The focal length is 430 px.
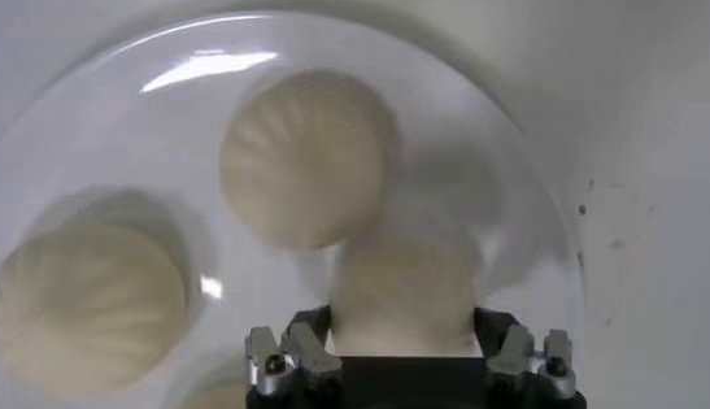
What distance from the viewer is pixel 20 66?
22.7 centimetres

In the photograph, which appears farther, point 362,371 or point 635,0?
point 635,0

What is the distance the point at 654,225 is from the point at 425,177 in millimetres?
146

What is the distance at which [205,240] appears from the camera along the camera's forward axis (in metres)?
0.23

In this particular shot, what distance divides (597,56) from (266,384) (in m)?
0.24

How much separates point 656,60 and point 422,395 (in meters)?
0.24

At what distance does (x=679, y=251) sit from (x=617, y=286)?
4.5cm

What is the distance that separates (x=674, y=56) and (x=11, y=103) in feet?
1.20

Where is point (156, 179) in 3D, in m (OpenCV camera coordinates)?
(-0.101, -0.012, 0.224)

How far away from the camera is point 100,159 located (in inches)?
8.55

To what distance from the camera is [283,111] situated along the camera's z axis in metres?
0.21

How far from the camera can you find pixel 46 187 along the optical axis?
213 mm

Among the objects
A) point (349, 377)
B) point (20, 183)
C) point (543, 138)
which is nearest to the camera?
point (349, 377)

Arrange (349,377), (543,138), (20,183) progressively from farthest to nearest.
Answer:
(543,138)
(20,183)
(349,377)

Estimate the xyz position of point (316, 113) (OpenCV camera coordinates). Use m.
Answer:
(-0.019, -0.044, 0.211)

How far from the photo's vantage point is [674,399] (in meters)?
0.25

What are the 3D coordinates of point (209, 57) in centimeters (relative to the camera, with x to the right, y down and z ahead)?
(-7.1, -7.1, 21.3)

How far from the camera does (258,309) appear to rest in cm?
23.1

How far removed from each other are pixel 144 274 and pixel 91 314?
26mm

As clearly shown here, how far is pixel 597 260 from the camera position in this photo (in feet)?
0.79

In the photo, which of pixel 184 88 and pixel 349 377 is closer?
pixel 349 377

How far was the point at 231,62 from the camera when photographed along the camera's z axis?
215mm

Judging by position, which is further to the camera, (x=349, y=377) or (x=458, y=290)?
(x=458, y=290)
